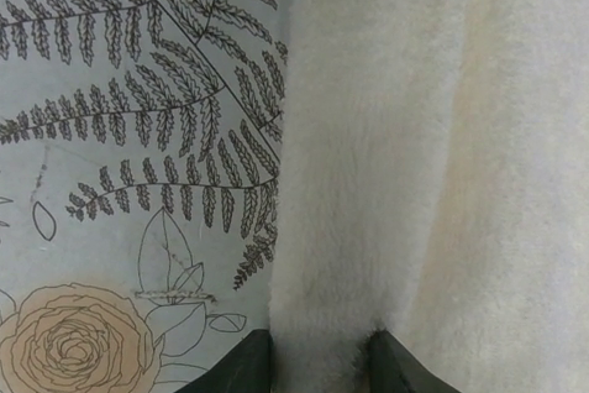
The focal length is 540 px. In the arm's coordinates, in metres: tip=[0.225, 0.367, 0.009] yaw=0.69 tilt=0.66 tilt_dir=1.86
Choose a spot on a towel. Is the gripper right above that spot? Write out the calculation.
Towel: pixel (561, 158)
Spot straight below the gripper: (317, 339)
Offset right in the picture: about 0.068 m
Offset up in the picture: about 0.048 m
Picture right, in the arm's axes = (cos(yaw), sin(yaw)) = (cos(0.69), sin(0.69)) = (0.771, 0.637)
Picture up, in the arm's axes = (-sin(yaw), cos(yaw)) = (-0.637, 0.771)
Move = offset right * picture right + offset up * picture up = 0.068 * (0.771, 0.637) + 0.048 * (-0.637, 0.771) = (0.022, 0.080) m
Goal = tip + move = (0.225, 0.367) + (0.022, 0.080) = (0.247, 0.447) m
Length of the move = sqrt(0.022^2 + 0.080^2) = 0.083 m
Lined up (within 0.02 m)? 0.083 >= 0.02, so no
